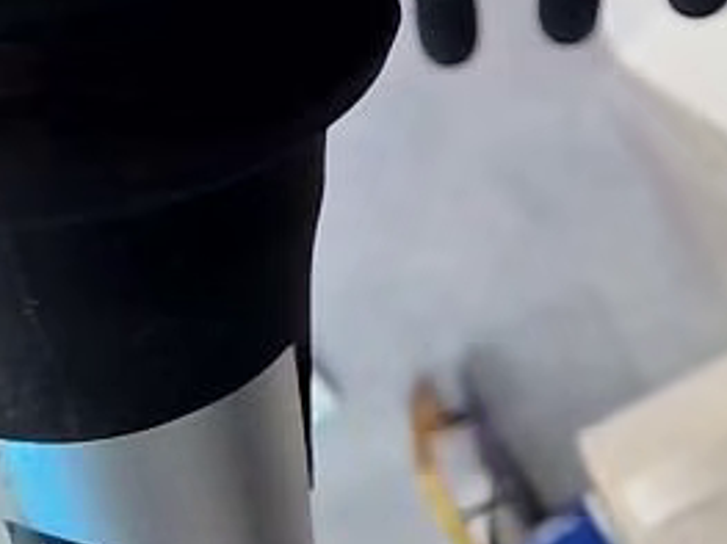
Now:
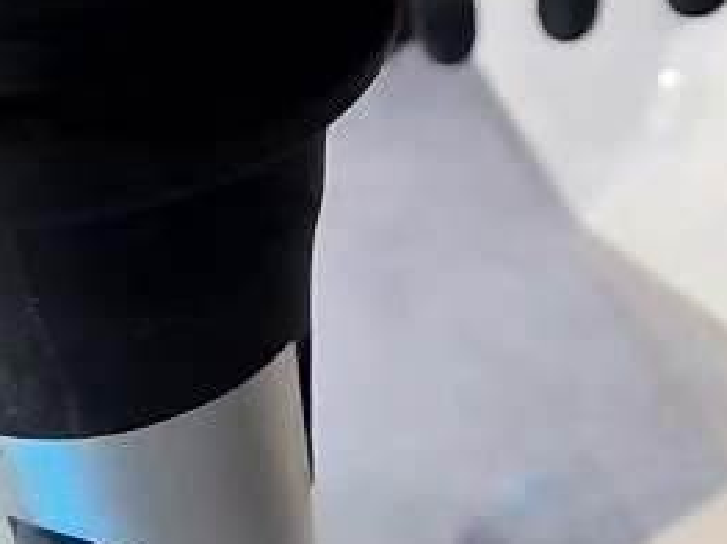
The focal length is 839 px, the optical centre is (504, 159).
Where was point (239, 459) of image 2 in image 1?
on the gripper
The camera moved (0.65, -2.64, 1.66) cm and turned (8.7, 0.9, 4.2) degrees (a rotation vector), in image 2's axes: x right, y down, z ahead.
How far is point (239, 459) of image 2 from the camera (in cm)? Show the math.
Same point in image 1: it moves with the camera, so can't triangulate
Estimated depth ~ 7.8 cm
